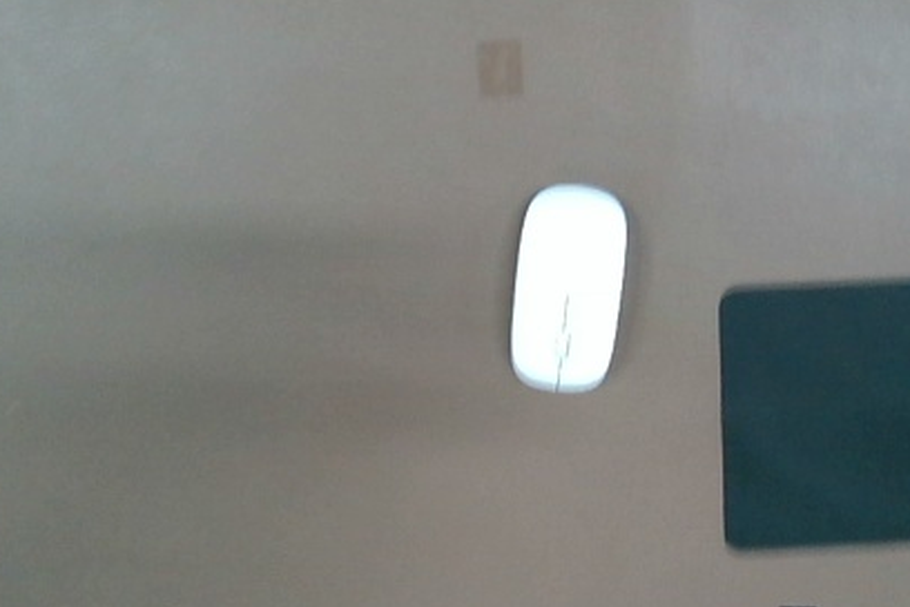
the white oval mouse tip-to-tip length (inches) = 4.6
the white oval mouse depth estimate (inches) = 18.7
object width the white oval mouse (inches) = 2.3
